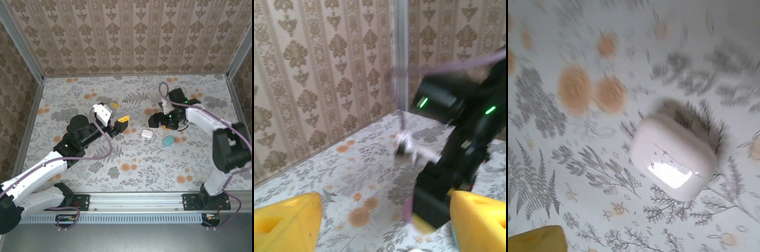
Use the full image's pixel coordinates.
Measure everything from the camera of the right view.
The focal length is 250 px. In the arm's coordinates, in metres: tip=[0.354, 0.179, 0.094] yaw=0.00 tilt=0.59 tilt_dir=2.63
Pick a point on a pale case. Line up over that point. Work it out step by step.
Pale case: at (671, 156)
Spot straight below the gripper: (729, 176)
Offset right in the picture ≈ -0.032 m
Offset up in the picture ≈ 0.014 m
Picture right, in the arm's axes = (cos(yaw), sin(yaw)) = (cos(0.00), sin(0.00)) = (1.000, 0.000)
Picture up, in the arm's axes = (-sin(yaw), cos(yaw)) = (0.000, 1.000)
Move = offset right × picture right + offset up × picture up = -0.032 × (1.000, 0.000) + 0.014 × (0.000, 1.000) = (-0.032, 0.014) m
Goal = tip + move = (0.354, 0.179) + (-0.032, 0.014) = (0.322, 0.193) m
Length of the move = √((-0.032)² + 0.014²) = 0.035 m
Lined up already (within 0.02 m)? 0.035 ≥ 0.02, so no
